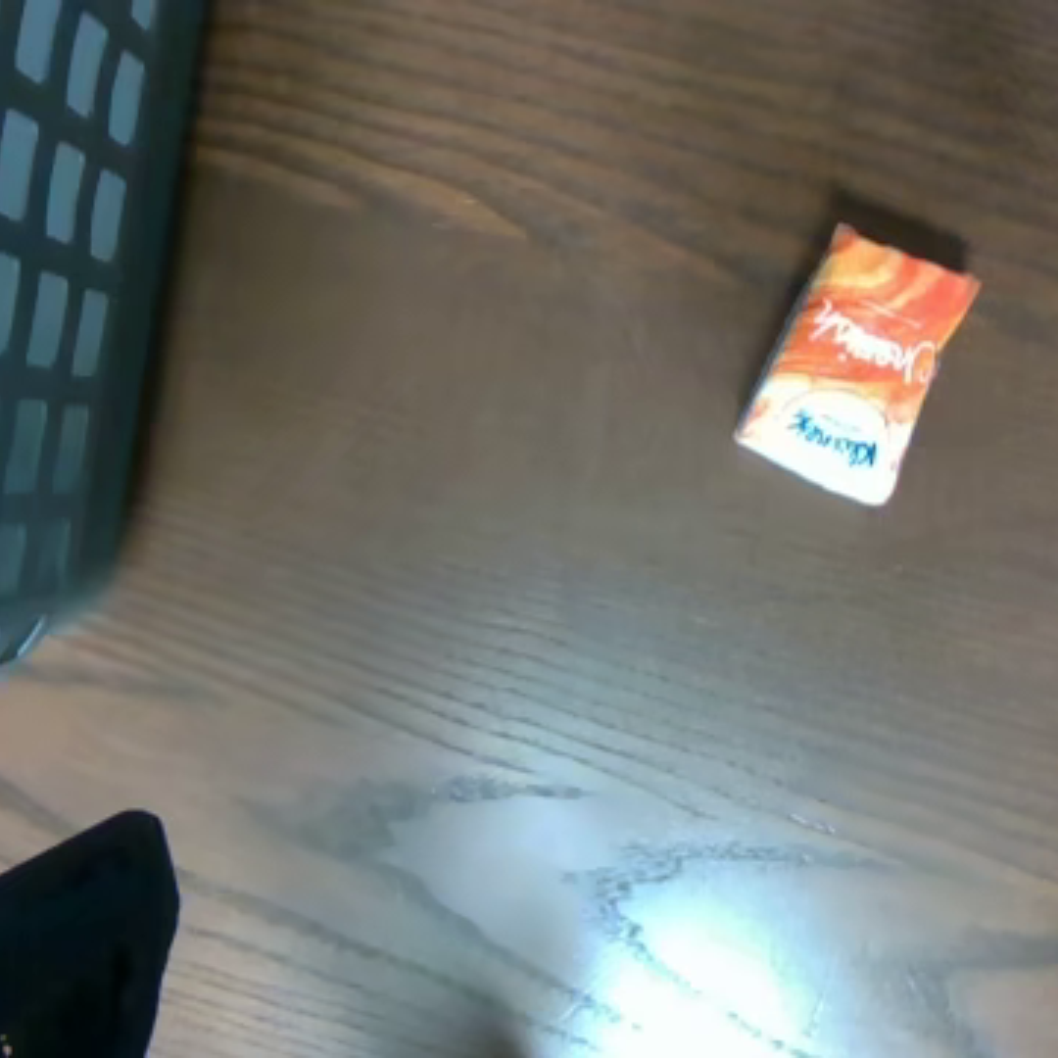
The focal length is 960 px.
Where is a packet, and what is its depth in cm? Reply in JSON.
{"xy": [833, 412], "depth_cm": 28.8}
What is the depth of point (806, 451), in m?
0.293
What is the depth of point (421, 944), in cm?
33.8
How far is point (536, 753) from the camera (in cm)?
33.2
